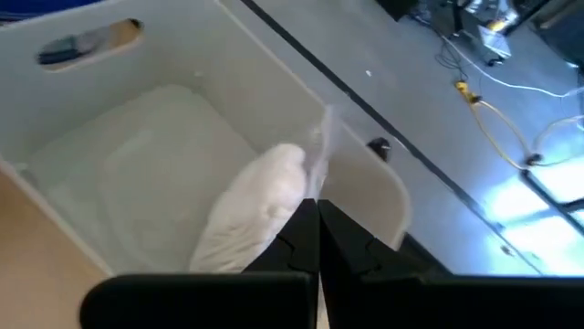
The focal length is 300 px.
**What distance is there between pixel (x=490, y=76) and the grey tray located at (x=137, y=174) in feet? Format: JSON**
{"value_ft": 10.2}

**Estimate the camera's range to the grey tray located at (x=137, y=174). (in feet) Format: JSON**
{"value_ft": 0.6}

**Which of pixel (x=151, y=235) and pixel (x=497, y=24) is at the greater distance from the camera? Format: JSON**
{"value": "pixel (x=497, y=24)"}

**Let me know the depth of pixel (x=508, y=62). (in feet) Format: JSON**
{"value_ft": 9.5}

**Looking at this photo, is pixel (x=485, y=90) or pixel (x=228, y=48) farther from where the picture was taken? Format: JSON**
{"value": "pixel (x=485, y=90)"}

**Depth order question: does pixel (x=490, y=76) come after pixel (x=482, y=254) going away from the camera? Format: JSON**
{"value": true}

